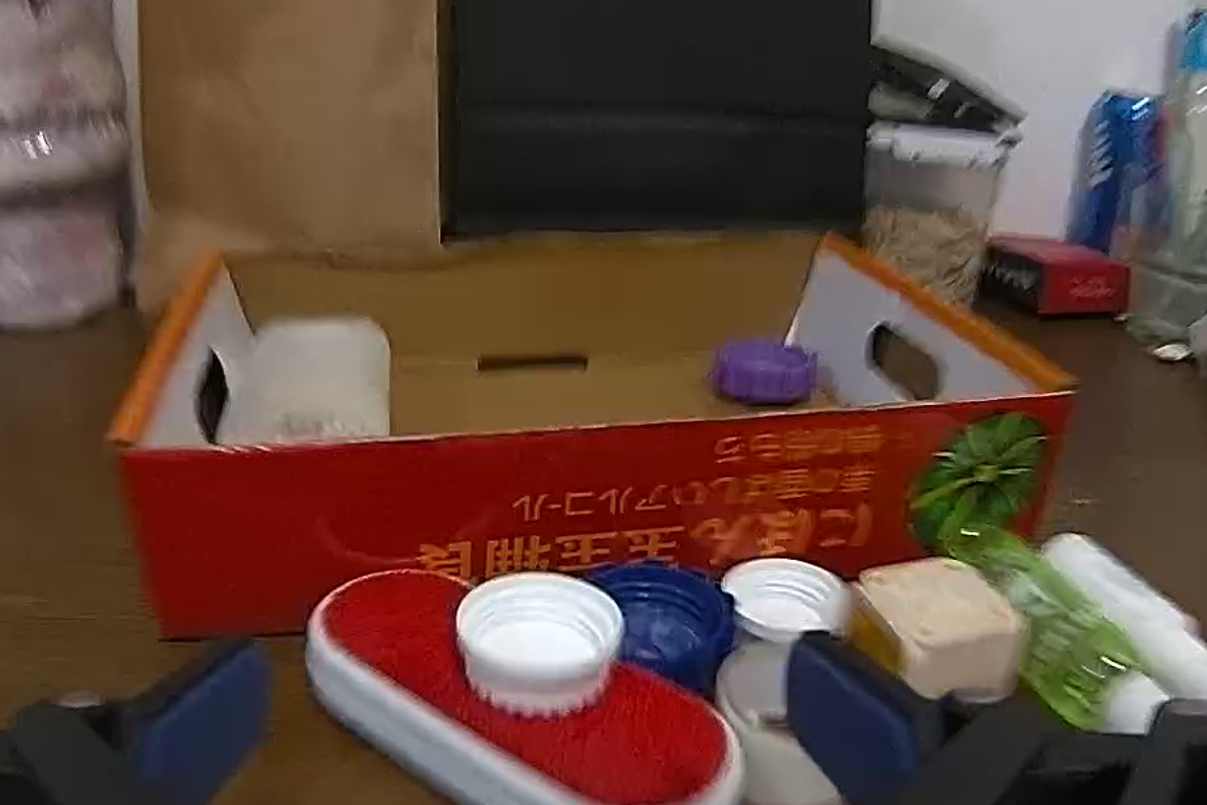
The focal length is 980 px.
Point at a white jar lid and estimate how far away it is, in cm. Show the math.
Location: (539, 640)
Endpoints: (459, 643), (620, 643)
Size in the image = 620 - 459 = 161 px
Real size: about 3.9 cm
Depth = focal length * real size / size in the image = 980 * 3.9 / 161 = 23.7 cm
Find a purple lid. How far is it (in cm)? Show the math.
Location: (766, 374)
Endpoints: (712, 371), (815, 371)
Size in the image = 815 - 712 = 103 px
Real size: about 5.1 cm
Depth = focal length * real size / size in the image = 980 * 5.1 / 103 = 48.5 cm
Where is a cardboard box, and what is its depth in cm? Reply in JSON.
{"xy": [561, 433], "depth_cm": 28.4}
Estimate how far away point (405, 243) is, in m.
0.591
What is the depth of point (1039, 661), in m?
0.260
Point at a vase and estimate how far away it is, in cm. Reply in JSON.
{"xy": [29, 119], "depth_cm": 51.7}
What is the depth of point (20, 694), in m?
0.266
